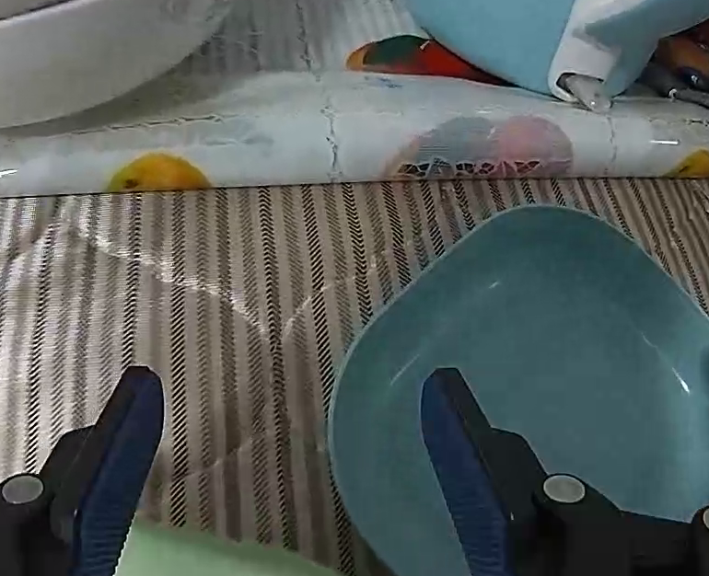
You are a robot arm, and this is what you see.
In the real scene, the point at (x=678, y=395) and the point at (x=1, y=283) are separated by 0.25 m, point to point.
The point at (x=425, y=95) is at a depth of 0.21 m.
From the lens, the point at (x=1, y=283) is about 0.17 m away.
